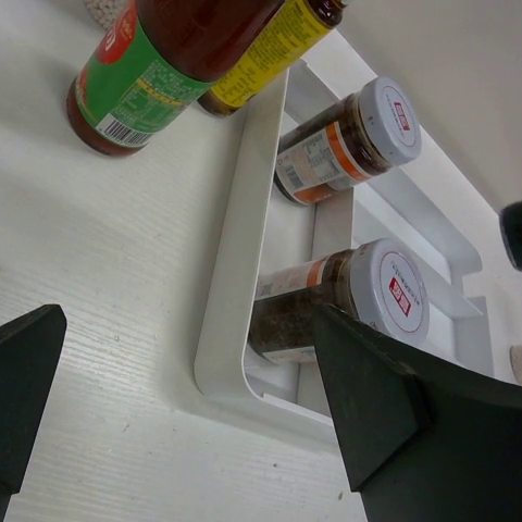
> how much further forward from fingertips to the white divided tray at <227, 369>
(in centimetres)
1.9
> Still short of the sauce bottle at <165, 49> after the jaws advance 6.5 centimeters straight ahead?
yes
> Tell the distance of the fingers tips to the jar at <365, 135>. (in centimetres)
20.1
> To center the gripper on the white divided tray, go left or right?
right
